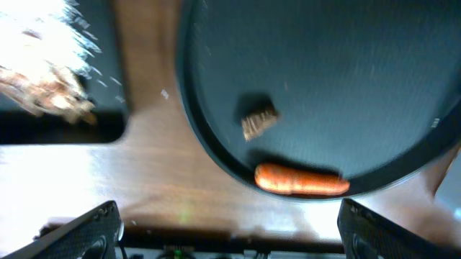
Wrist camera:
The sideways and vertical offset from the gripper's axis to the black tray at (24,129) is 0.238 meters left and 0.044 meters down.
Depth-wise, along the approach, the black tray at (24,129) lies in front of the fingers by 0.169 meters.
